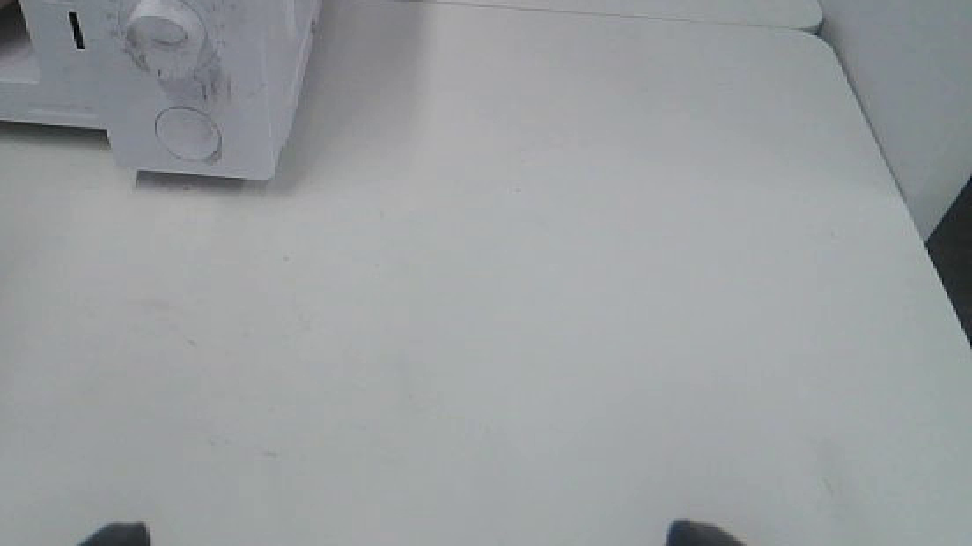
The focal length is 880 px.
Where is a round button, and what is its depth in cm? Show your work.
Position in the image: (187, 131)
Edge pixels: (157, 134), (219, 134)
Apparent size = 219 - 157 = 62 px
Actual size ≈ 3.5 cm
Distance from the camera = focal length · actual size / apparent size = 880 · 3.5 / 62 = 49.7 cm
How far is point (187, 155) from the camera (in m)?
0.51
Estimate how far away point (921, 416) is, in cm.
45.1
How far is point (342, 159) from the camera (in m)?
0.56
